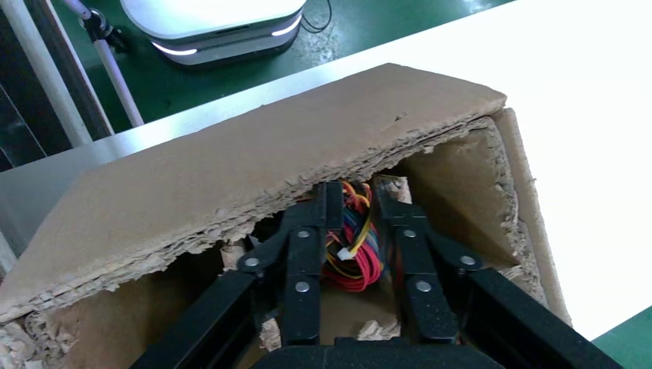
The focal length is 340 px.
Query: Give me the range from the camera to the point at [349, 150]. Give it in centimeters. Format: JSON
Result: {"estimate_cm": 16.0}
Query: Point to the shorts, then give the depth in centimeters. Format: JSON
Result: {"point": null, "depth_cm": null}
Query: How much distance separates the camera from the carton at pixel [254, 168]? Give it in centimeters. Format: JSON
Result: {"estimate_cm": 16.7}
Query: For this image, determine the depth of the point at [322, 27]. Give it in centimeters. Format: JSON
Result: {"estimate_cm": 94.8}
